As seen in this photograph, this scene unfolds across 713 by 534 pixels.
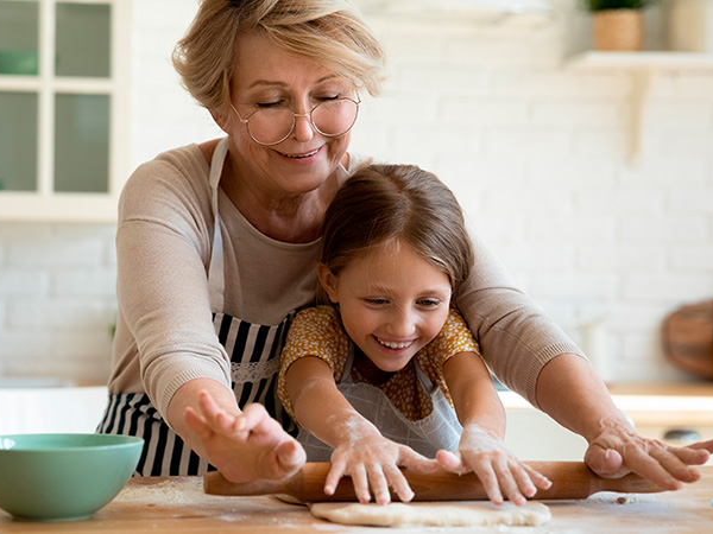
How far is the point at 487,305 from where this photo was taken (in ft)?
4.94

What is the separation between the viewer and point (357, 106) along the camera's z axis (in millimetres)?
1461

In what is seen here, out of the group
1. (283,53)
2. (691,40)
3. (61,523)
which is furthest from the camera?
(691,40)

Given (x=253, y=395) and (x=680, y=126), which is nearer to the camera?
(x=253, y=395)

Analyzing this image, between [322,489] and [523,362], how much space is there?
1.40 feet

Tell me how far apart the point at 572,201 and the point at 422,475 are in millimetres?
2403

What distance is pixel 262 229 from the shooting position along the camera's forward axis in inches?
62.0

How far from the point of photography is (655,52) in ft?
10.9

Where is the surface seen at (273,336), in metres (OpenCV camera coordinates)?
(-0.12, 0.10, 1.53)

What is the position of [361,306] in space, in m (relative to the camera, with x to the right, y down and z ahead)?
(0.01, 0.05, 1.45)

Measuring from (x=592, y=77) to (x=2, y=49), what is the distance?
5.82 ft

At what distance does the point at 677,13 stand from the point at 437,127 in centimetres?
81

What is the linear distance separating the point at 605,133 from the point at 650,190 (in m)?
0.23

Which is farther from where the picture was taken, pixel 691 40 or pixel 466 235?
pixel 691 40

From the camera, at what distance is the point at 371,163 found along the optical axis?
169 centimetres

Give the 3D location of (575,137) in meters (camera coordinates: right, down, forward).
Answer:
(0.70, -0.41, 3.37)

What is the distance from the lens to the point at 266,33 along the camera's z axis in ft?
4.62

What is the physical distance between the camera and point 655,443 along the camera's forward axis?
1.16 metres

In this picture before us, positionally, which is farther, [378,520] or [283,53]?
[283,53]

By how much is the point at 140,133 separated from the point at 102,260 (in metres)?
0.41

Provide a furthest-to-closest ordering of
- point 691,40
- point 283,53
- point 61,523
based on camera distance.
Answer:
point 691,40 → point 283,53 → point 61,523

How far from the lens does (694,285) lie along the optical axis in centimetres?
339

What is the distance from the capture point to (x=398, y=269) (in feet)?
4.76
